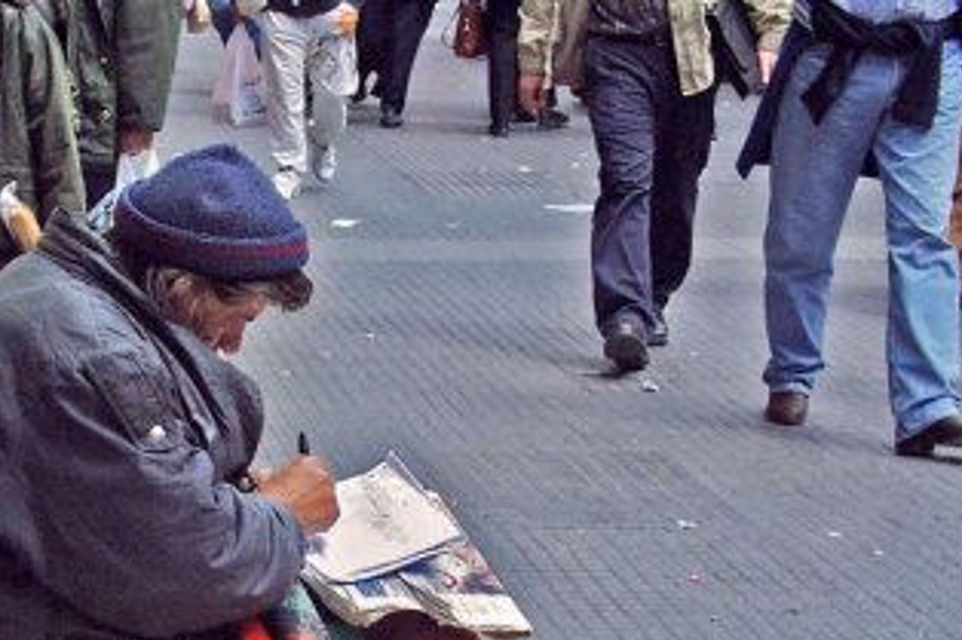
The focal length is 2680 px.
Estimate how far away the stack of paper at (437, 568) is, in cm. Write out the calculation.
Opposite edges: (389, 452), (521, 636)
True size: about 32.9 cm
Apparent size = sqrt((521 - 389)^2 + (636 - 452)^2) = 226 px
Distance from the camera = focal length * true size / apparent size = 2680 * 32.9 / 226 = 390.1 cm
